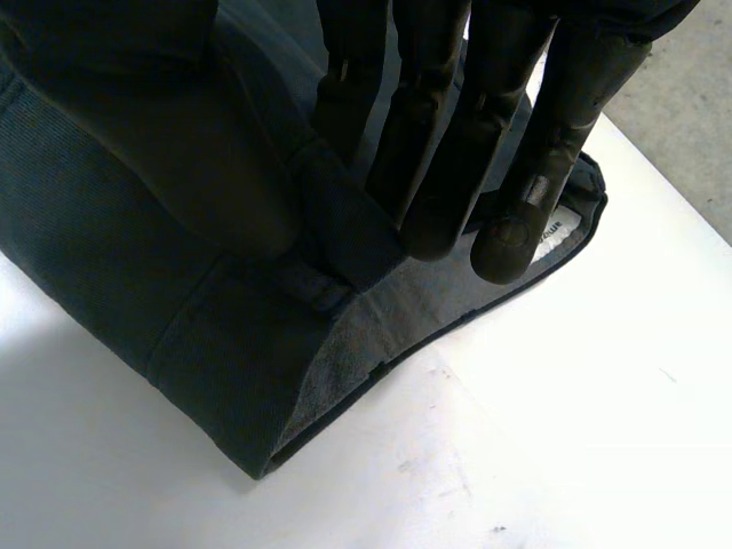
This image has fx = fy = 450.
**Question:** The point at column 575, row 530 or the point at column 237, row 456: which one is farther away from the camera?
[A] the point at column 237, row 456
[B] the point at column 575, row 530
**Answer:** B

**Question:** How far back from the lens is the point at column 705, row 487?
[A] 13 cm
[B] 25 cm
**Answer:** B

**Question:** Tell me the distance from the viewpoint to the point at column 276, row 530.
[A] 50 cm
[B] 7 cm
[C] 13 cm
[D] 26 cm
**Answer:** C

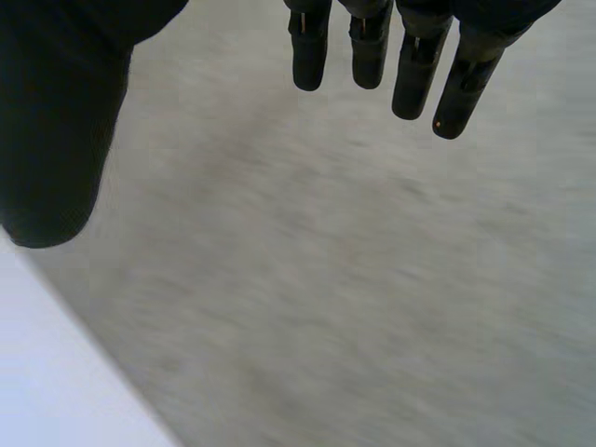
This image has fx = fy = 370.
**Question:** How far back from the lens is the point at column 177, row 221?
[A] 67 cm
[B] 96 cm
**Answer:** A

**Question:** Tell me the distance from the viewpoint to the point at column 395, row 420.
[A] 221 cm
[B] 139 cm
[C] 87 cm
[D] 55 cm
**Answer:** D

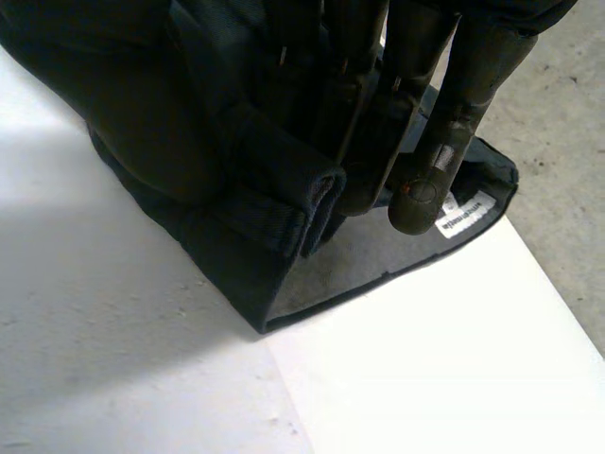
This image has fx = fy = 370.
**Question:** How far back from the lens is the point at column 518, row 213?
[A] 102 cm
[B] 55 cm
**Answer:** B

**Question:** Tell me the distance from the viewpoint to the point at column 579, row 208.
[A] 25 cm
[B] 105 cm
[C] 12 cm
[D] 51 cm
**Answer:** D

